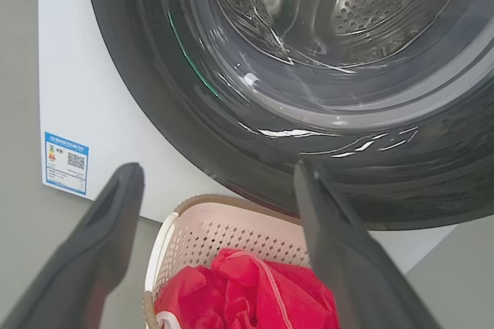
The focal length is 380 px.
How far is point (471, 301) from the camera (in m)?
0.746
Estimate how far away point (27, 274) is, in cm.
51.4
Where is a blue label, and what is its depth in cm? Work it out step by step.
Position in the image: (67, 163)
Endpoints: (44, 162), (87, 165)
Apparent size = sqrt((87 - 44)^2 + (165 - 162)^2) = 43 px
Actual size ≈ 7.2 cm
Distance = focal length * actual size / apparent size = 380 * 7.2 / 43 = 63.6 cm
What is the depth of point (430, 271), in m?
0.771
